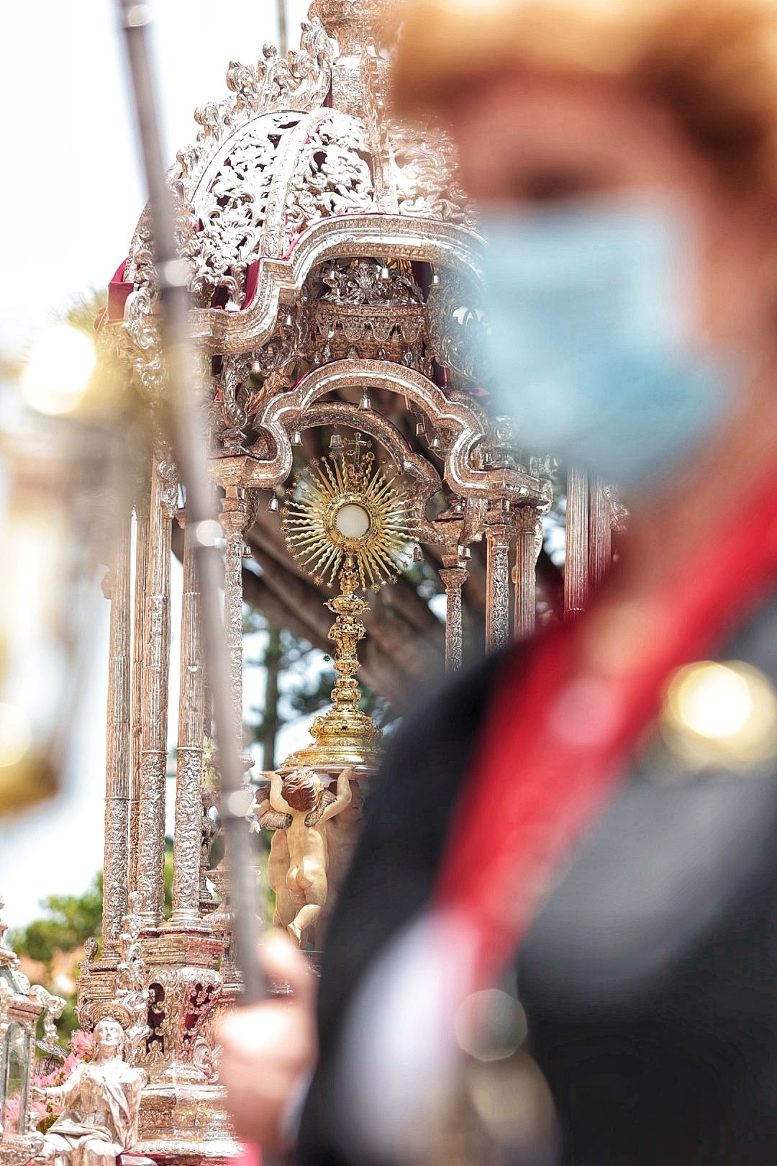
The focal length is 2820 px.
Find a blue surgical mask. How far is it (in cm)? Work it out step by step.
Position in the image: (599, 336)
Edges: (555, 208), (650, 483)
Size in pixels = √((650 − 555)² + (483 − 208)²) = 291 px
Actual size ≈ 12.5 cm
Depth = focal length × actual size ÷ size in pixels = 2820 × 12.5 ÷ 291 = 121.1 cm
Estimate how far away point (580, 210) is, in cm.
120.8
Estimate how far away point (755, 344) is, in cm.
120.0
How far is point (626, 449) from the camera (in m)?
1.212
